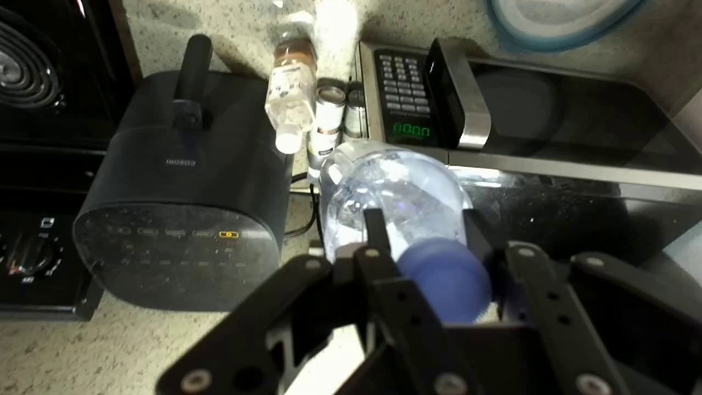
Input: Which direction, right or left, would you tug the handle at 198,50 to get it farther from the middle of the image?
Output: left
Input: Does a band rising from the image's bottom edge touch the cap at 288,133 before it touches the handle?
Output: yes
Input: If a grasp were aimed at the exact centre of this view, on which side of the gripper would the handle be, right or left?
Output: left
